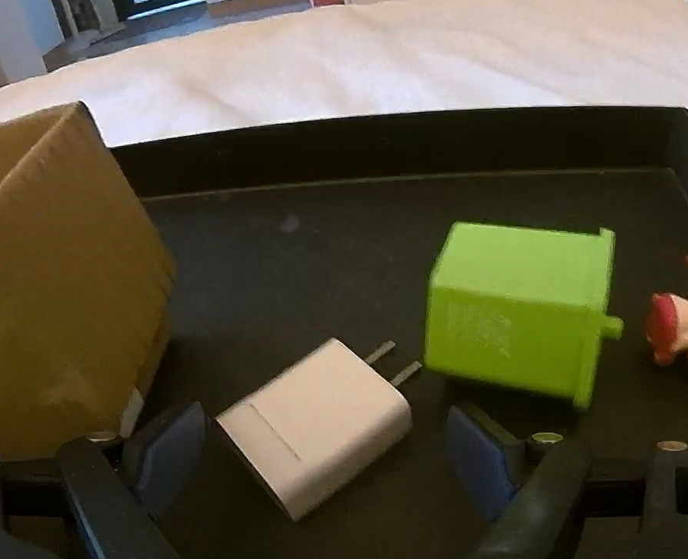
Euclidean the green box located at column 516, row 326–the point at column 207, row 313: 126 mm
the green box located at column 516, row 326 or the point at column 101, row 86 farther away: The point at column 101, row 86
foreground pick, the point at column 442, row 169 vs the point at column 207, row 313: The point at column 207, row 313
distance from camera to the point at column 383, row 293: 217 mm
